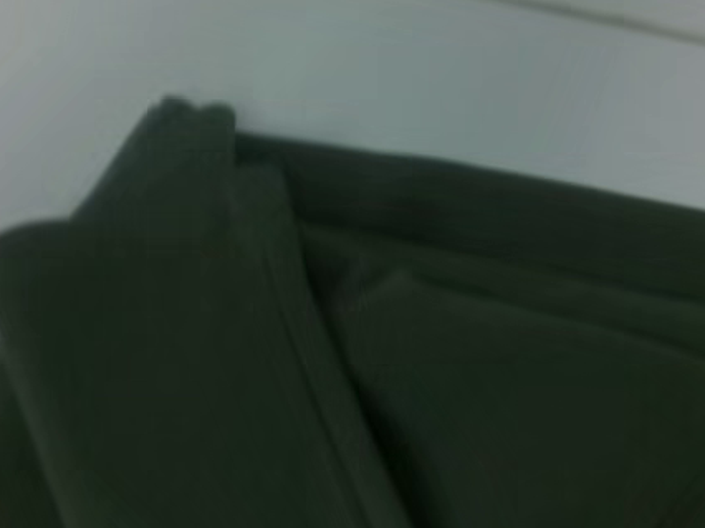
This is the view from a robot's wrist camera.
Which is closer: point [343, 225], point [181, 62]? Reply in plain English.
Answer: Point [343, 225] is closest.
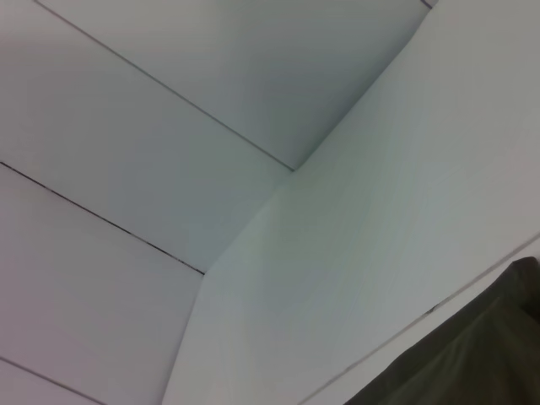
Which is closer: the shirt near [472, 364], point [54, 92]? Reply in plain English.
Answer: The shirt near [472, 364] is closest.
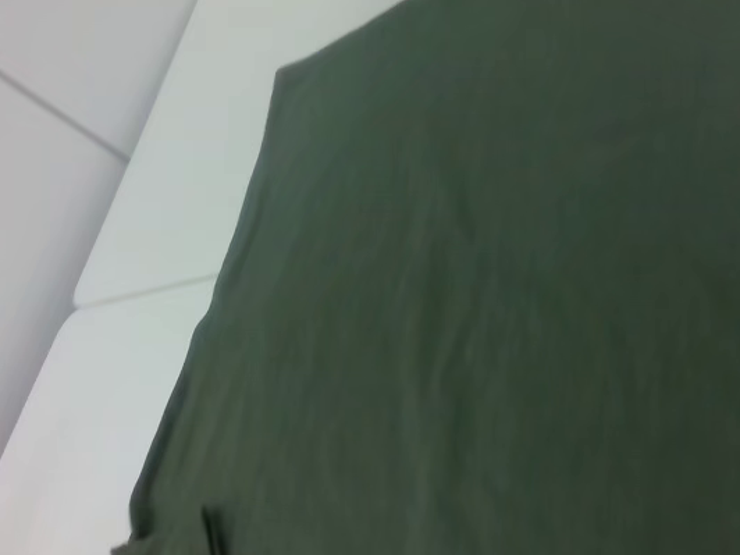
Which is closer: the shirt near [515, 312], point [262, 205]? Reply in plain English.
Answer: The shirt near [515, 312] is closest.
